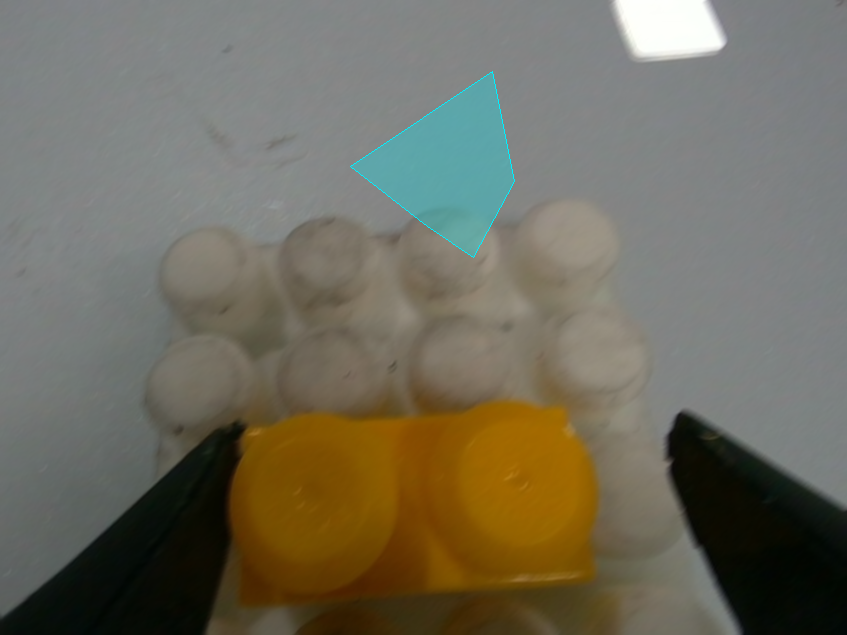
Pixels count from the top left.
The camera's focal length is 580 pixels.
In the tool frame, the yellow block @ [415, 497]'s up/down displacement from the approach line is 4mm down.
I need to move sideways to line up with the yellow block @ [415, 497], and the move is 4mm to the left.
